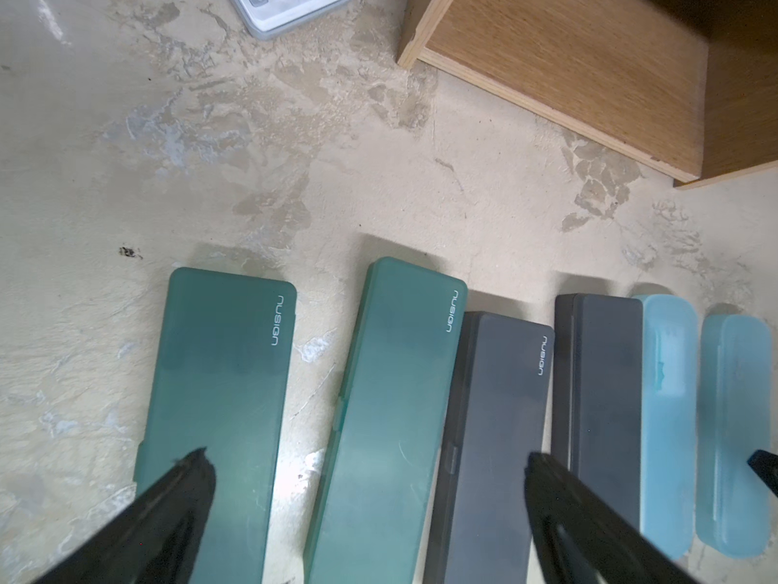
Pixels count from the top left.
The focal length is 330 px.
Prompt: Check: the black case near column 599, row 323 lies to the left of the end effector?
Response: nope

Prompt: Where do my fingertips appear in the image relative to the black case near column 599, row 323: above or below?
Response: The fingertips appear below the black case near column 599, row 323 in the image.

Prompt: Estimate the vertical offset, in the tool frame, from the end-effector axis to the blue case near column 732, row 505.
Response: The gripper should go 23 centimeters down.

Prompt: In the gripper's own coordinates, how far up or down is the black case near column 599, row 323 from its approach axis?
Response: Shift 6 centimeters down.

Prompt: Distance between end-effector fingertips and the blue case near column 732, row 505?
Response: roughly 44 centimeters

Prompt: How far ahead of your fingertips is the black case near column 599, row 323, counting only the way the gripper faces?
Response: About 16 centimeters along the axis.

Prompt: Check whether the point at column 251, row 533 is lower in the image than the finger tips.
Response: Yep.

